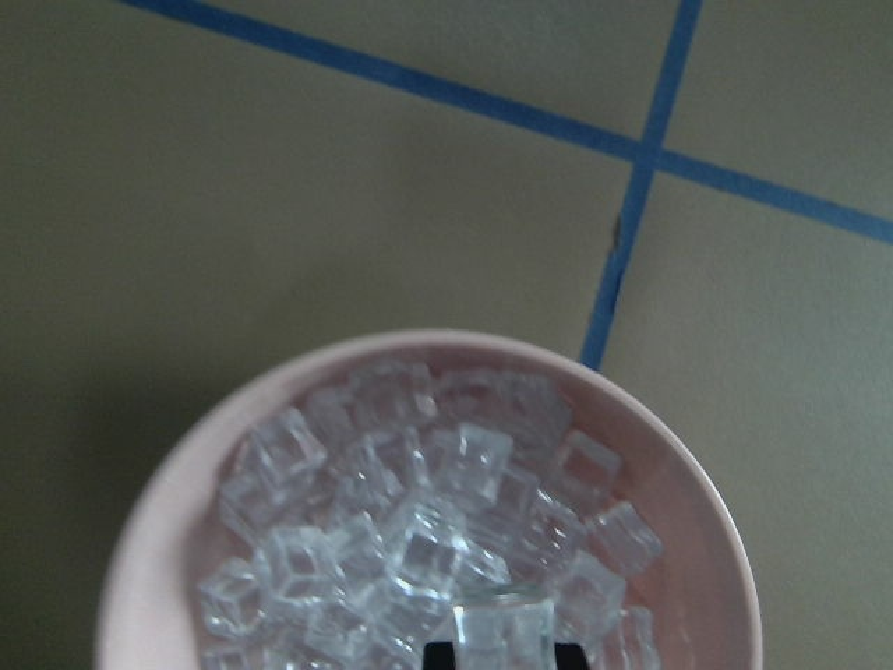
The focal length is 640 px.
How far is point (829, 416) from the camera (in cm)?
30.3
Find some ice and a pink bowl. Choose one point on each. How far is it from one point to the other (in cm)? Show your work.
Ice: at (621, 538), depth ≈ 24.7 cm
Pink bowl: at (699, 592), depth ≈ 22.5 cm
Offset across the image ≈ 2.5 cm
Depth offset = 24.7 - 22.5 = 2.2 cm
Straight-line distance = √(offset across the image² + depth offset²) = √(2.5² + 2.2²) = 3.3 cm
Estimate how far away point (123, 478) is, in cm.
28.3
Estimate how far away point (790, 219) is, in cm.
29.8
